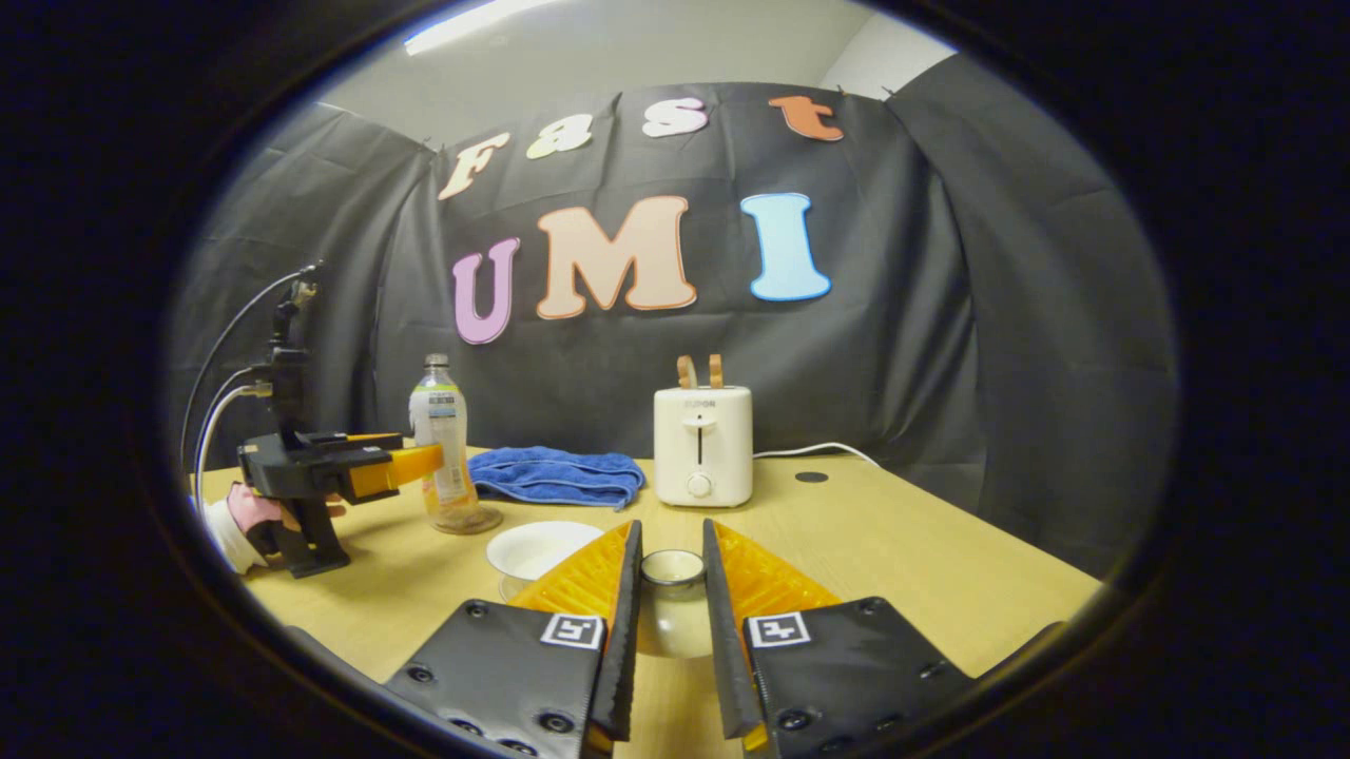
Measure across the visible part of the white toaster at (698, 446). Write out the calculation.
Real span ≈ 13.0 cm
Endpoints: (654, 446), (752, 446)
Span in pixels = 752 - 654 = 98 px
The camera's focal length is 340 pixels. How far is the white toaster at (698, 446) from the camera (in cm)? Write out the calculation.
Distance = focal length · real span / span in pixels = 340 · 13.0 / 98 = 45.1 cm
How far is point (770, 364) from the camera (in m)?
0.711
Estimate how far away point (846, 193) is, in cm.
65.7
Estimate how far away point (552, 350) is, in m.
0.831
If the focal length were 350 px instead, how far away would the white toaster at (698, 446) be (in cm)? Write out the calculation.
Distance = focal length · real span / span in pixels = 350 · 13.0 / 98 = 46.4 cm
